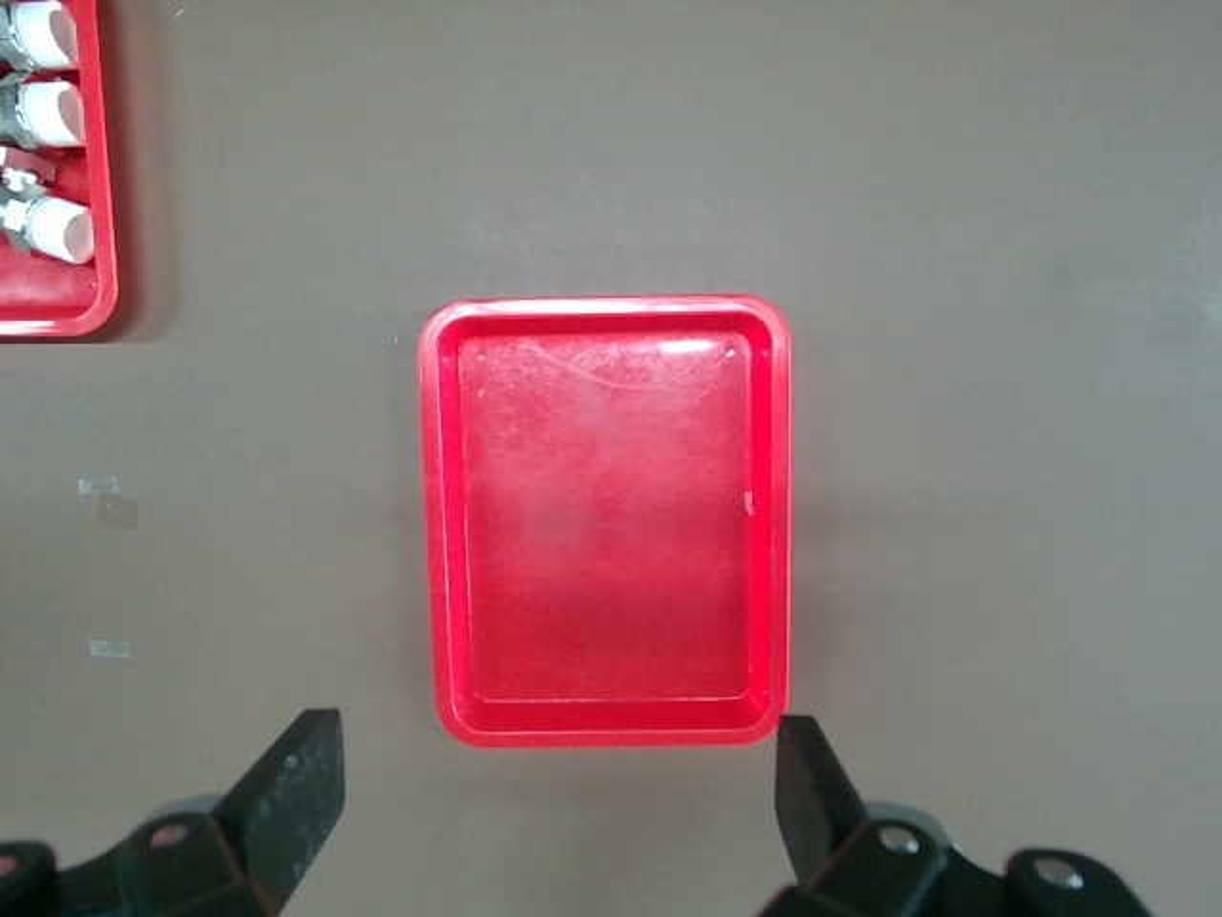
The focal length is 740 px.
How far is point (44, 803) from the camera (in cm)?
60.0
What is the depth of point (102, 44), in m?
0.535
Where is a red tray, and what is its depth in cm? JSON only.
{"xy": [608, 434], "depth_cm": 56.0}
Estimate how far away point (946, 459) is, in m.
0.558
